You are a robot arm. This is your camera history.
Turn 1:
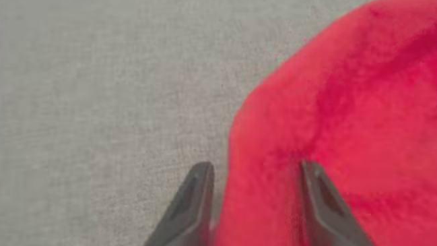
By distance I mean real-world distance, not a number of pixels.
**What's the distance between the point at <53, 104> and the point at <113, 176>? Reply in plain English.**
The distance separating the point at <53, 104> and the point at <113, 176> is roughly 5.6 cm.

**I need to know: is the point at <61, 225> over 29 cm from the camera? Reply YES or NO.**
NO

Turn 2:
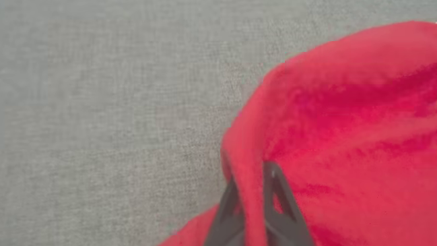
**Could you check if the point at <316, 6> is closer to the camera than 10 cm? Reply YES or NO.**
NO

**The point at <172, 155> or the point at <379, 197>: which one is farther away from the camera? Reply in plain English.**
Of the two, the point at <172, 155> and the point at <379, 197>, the farther is the point at <172, 155>.

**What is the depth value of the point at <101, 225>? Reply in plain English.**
The distance between the lens and the point at <101, 225> is 12.5 cm.

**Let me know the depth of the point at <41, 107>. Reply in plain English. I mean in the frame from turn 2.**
The point at <41, 107> lies at roughly 16.2 cm from the camera.

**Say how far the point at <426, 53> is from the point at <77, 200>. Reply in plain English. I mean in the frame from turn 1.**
The point at <426, 53> and the point at <77, 200> sit about 15.0 cm from each other.

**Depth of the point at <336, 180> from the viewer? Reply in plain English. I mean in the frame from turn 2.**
The estimated depth of the point at <336, 180> from the camera is 12.0 cm.

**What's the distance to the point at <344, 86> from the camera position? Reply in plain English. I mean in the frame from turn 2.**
Looking through the camera, the point at <344, 86> is about 13.0 cm away.

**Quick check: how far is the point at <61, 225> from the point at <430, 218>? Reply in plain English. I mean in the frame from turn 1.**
The segment joining the point at <61, 225> and the point at <430, 218> has a length of 12.5 cm.

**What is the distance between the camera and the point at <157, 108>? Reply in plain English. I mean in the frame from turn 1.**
From where the picture was taken, the point at <157, 108> is about 15.0 cm away.

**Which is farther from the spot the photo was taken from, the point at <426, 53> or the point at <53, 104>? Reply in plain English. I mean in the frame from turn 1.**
Looking at the point at <426, 53> and the point at <53, 104>, the one further back is the point at <53, 104>.

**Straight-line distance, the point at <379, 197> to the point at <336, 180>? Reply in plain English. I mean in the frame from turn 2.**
The 3D distance between the point at <379, 197> and the point at <336, 180> comes to 1.7 cm.

